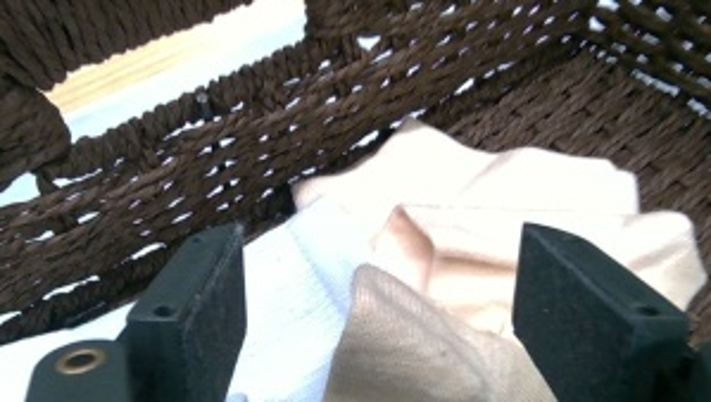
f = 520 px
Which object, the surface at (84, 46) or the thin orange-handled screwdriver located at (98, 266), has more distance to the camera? I don't see any thin orange-handled screwdriver in this image.
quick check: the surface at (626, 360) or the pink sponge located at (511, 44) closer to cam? I don't see a pink sponge.
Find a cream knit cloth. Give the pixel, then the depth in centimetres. (493, 234), 16 cm
